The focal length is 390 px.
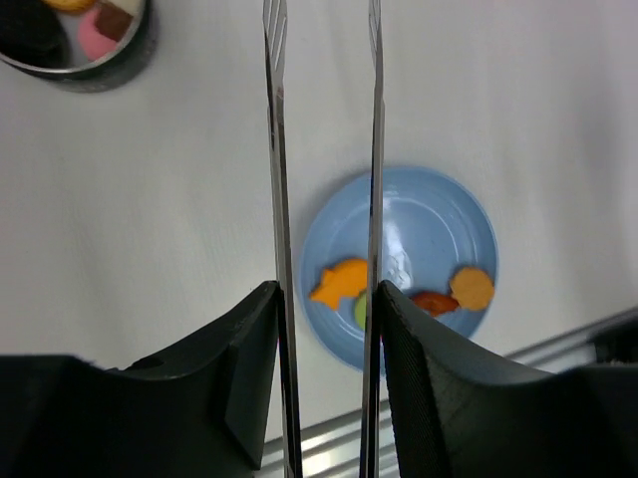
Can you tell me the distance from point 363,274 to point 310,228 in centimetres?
6.8

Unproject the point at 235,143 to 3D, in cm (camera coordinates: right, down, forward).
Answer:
(-7.8, -8.4, 34.2)

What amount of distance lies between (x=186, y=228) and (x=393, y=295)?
25.9 centimetres

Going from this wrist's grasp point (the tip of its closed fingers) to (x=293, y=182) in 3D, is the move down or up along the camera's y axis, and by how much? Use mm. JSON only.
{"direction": "up", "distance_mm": 71}

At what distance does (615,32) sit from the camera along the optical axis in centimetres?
40.7

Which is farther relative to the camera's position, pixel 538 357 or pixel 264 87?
pixel 538 357

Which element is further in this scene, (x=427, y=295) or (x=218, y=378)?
(x=427, y=295)

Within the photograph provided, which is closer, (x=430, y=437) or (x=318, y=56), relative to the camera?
(x=430, y=437)

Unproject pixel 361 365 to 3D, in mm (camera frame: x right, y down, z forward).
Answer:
(35, 120, 368)

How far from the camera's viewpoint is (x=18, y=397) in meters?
0.032

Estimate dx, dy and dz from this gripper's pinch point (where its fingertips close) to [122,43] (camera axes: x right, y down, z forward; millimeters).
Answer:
(-135, -149, 105)

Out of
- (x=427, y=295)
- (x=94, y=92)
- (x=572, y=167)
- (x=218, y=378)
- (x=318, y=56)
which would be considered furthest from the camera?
(x=572, y=167)

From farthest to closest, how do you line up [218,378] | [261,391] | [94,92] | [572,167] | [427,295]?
1. [572,167]
2. [427,295]
3. [94,92]
4. [261,391]
5. [218,378]

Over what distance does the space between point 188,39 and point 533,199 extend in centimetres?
37.0

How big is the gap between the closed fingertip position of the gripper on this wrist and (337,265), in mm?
215

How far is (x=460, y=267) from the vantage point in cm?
39.6

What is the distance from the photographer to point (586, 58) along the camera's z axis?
0.404 m

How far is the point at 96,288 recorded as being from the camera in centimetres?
33.2

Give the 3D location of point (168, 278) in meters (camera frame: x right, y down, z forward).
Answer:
(-0.138, 0.034, 0.344)

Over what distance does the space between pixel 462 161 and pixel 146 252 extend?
0.311m

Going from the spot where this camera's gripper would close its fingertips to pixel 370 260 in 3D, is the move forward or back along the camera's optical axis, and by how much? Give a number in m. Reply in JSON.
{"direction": "forward", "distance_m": 0.209}

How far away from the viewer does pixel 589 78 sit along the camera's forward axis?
0.408 meters

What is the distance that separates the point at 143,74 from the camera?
1.048 ft

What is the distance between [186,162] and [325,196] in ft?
0.414

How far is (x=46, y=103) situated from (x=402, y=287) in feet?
1.139

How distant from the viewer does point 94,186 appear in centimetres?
32.3

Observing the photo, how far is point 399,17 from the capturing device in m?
0.358
